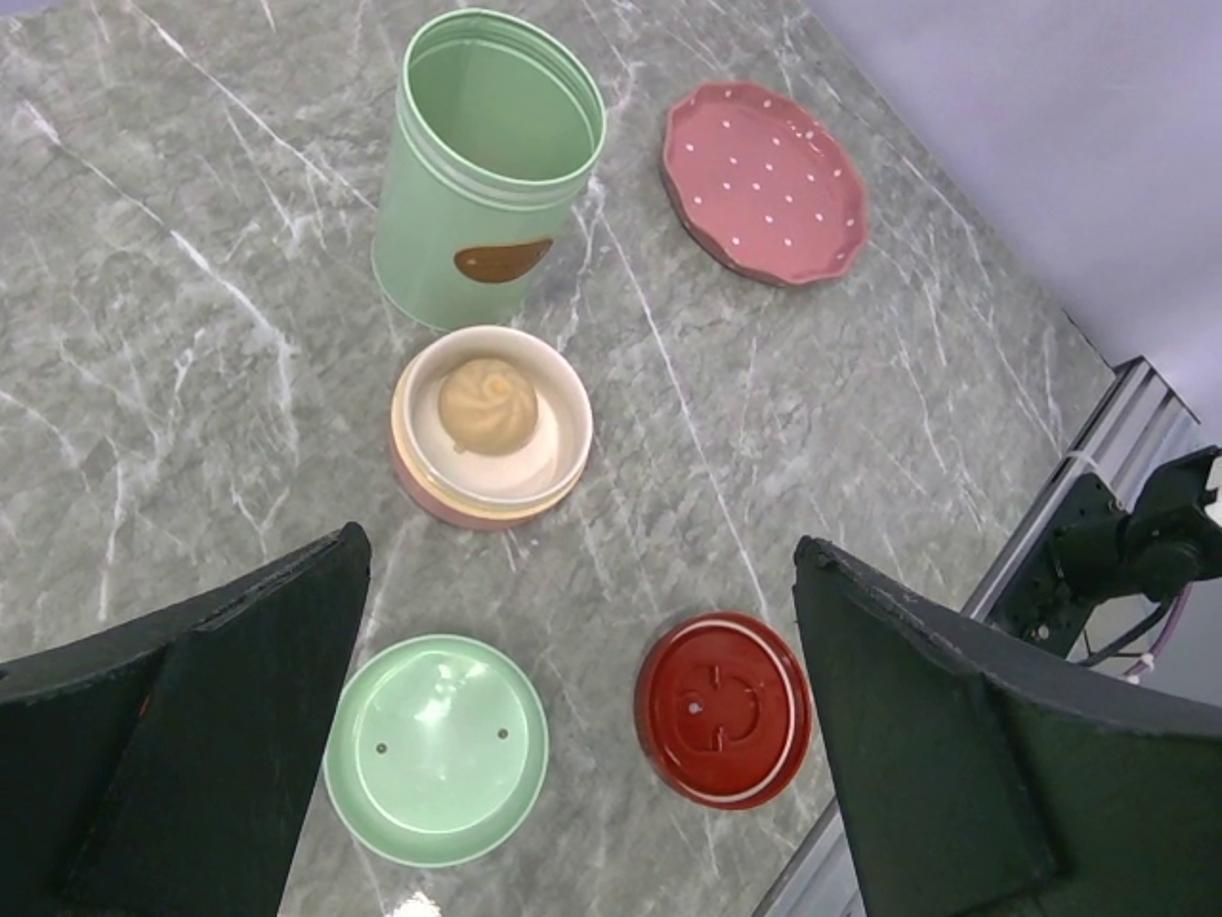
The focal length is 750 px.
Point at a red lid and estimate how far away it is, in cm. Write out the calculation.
Location: (722, 696)
Endpoints: (724, 614), (724, 809)
Size in pixels = 809 - 614 = 195 px
Physical size ≈ 11.6 cm
Distance from the camera = focal length × physical size / size in pixels = 750 × 11.6 / 195 = 44.6 cm
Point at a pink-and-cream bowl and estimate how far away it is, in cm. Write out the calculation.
Location: (472, 491)
Endpoints: (491, 327), (491, 530)
Size in pixels = 530 - 327 = 203 px
Physical size ≈ 11.8 cm
Distance from the camera = focal length × physical size / size in pixels = 750 × 11.8 / 203 = 43.6 cm
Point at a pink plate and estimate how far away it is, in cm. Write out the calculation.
Location: (760, 182)
Endpoints: (680, 103), (847, 271)
Size in pixels = √((847 - 680)² + (271 - 103)²) = 237 px
Physical size ≈ 19.5 cm
Distance from the camera = focal length × physical size / size in pixels = 750 × 19.5 / 237 = 61.7 cm
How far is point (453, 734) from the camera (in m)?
0.401
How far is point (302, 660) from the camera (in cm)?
11.9
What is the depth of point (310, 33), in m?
0.522
